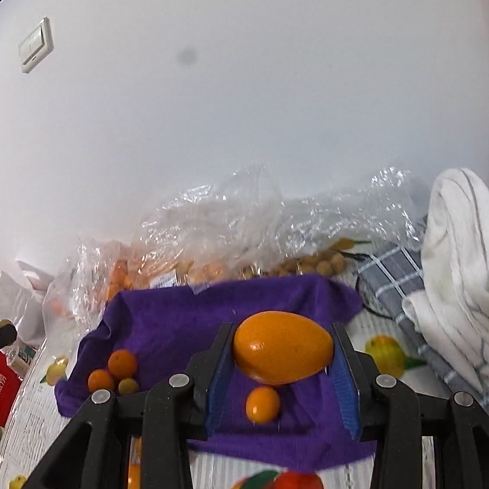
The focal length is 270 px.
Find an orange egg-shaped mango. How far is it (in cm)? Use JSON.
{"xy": [282, 347], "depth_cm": 9.9}
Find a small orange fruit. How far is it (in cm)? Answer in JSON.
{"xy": [263, 404], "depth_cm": 21.3}
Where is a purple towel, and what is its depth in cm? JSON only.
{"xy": [190, 323], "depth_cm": 34.5}
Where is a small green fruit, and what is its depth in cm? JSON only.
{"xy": [129, 386], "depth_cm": 25.1}
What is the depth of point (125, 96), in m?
0.293
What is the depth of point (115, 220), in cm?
42.4
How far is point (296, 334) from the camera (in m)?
0.102
